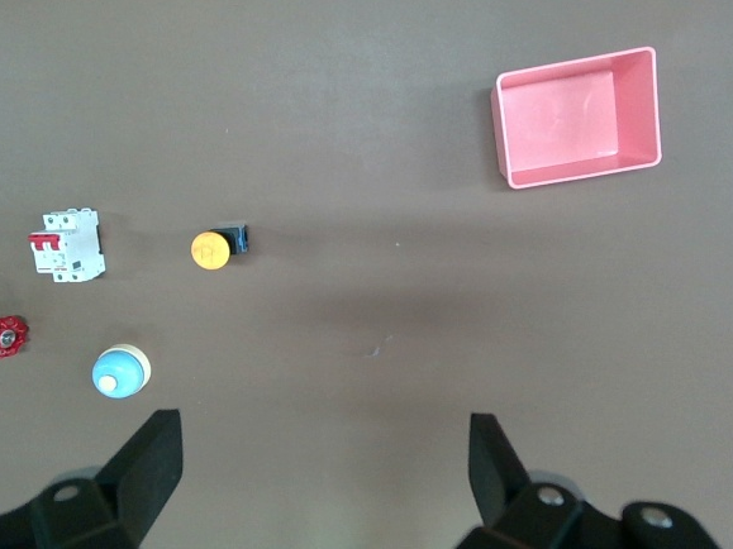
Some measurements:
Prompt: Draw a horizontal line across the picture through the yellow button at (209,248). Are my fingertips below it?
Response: Yes

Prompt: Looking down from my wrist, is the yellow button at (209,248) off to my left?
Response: Yes

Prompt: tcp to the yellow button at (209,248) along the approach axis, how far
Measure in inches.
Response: 13.3

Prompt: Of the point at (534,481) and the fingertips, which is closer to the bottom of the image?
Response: The point at (534,481)

